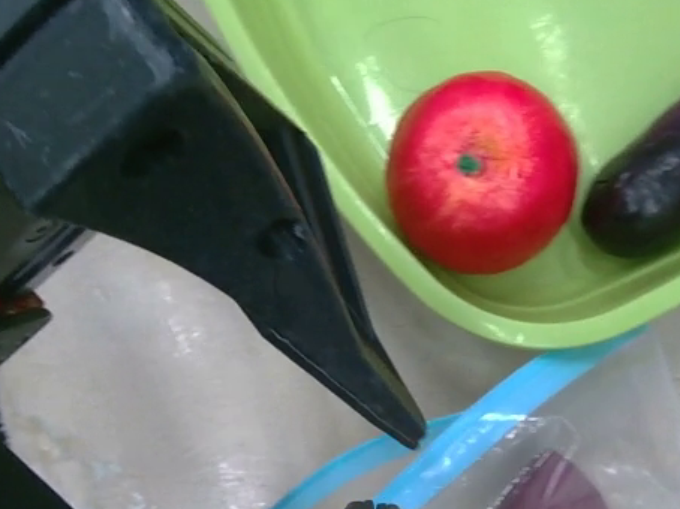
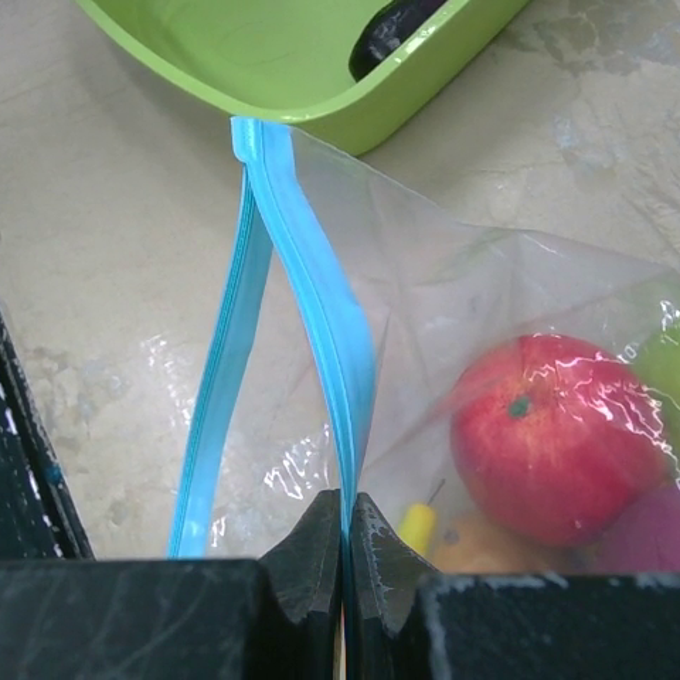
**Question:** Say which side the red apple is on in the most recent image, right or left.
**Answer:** right

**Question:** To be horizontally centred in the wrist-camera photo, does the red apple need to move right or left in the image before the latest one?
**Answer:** left

